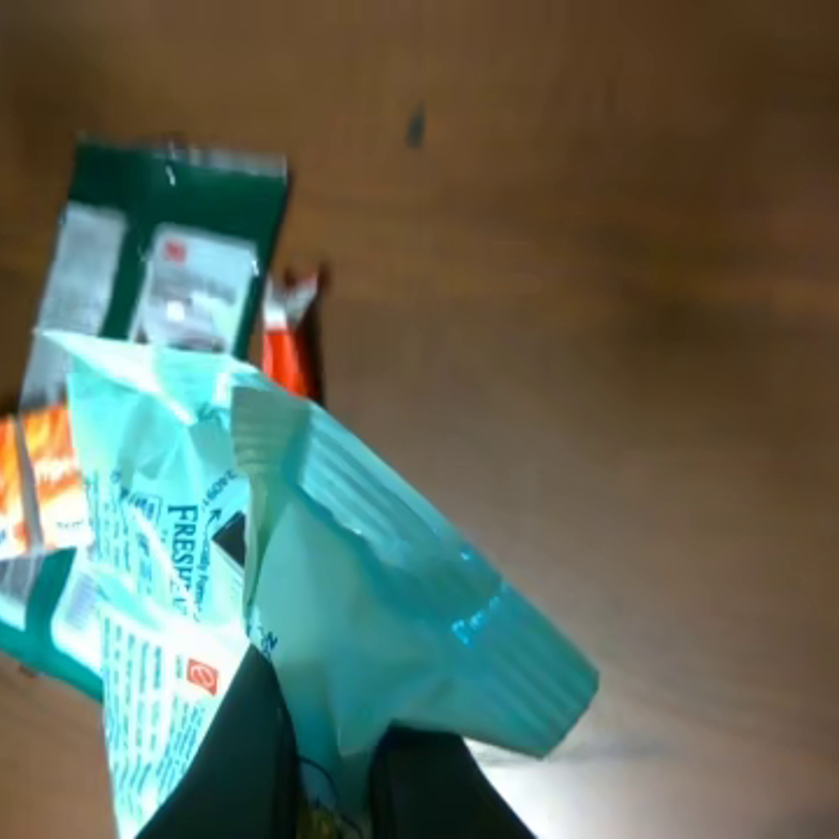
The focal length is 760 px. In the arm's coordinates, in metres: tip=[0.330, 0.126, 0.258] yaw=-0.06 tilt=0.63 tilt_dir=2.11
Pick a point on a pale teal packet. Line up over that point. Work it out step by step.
Pale teal packet: pixel (301, 560)
Going straight down, the gripper lands at: (541, 538)
Offset right in the image: about 0.003 m
Offset up in the image: about 0.018 m (measured parallel to the ground, though from here the point appears below the landing spot)
Image right, in the arm's axes = (cos(yaw), sin(yaw)) = (cos(-0.06), sin(-0.06)) = (0.998, -0.060)
Image up, in the arm's axes = (-sin(yaw), cos(yaw)) = (0.060, 0.998)
Move = offset right * image right + offset up * image up = 0.003 * (0.998, -0.060) + 0.018 * (0.060, 0.998) = (0.004, 0.018) m
Target = tip + move = (0.330, 0.126) + (0.004, 0.018) = (0.334, 0.144) m
Length of the move = sqrt(0.004^2 + 0.018^2) = 0.018 m
Already lined up (within 0.02 m)? 0.018 < 0.02, so yes
